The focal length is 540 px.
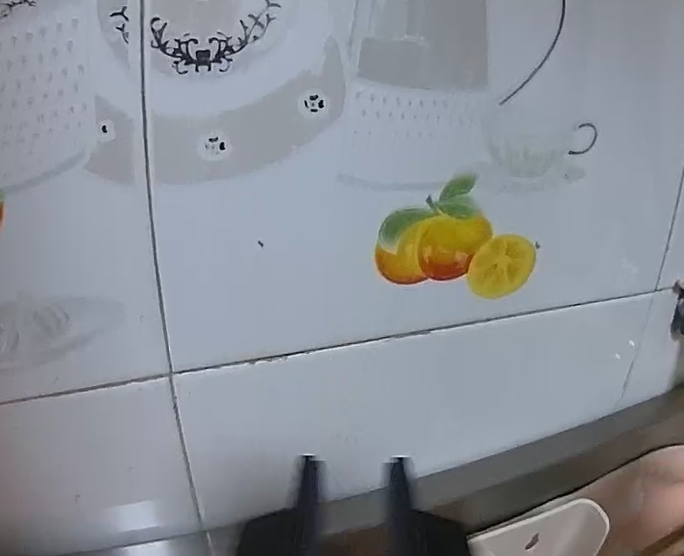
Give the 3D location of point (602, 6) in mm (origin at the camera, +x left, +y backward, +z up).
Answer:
(-135, -235, 148)

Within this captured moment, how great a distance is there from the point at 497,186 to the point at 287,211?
0.350ft

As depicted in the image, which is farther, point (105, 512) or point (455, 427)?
point (455, 427)

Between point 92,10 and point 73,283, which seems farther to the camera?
point 73,283

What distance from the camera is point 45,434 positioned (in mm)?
219

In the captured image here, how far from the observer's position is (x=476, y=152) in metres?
0.245

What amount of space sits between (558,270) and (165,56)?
0.776ft

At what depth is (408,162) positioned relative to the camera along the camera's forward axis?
0.234m

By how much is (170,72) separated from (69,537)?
0.242 metres

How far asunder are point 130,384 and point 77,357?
0.092ft

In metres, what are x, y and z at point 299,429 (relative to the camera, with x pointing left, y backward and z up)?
(0.023, -0.273, -0.079)

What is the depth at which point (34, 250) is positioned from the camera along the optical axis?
188mm

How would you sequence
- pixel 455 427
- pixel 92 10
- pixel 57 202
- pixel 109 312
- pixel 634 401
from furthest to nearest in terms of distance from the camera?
pixel 634 401 → pixel 455 427 → pixel 109 312 → pixel 57 202 → pixel 92 10

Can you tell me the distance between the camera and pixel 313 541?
0.286 ft

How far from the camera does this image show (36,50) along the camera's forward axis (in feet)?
0.525

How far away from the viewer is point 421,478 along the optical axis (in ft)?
1.053

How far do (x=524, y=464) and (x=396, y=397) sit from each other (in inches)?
4.81

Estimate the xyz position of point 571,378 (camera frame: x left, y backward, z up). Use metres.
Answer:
(-0.159, -0.343, -0.067)

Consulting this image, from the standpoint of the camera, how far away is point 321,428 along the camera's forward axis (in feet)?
0.911

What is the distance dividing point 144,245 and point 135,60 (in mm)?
73

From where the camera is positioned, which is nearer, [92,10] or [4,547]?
[92,10]

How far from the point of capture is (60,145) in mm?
178

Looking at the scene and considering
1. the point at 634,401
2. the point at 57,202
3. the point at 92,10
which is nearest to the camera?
the point at 92,10
